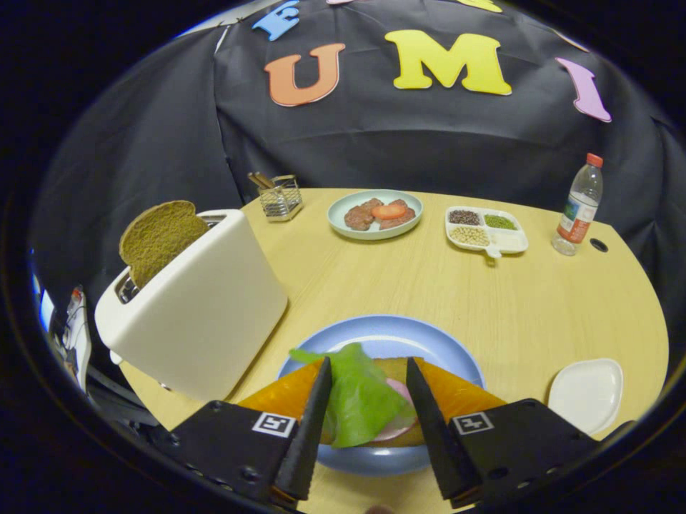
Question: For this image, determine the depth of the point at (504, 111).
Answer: 39.5 centimetres.

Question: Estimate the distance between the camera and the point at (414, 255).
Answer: 37.2 centimetres.

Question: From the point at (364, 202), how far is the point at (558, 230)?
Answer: 44.3 centimetres.

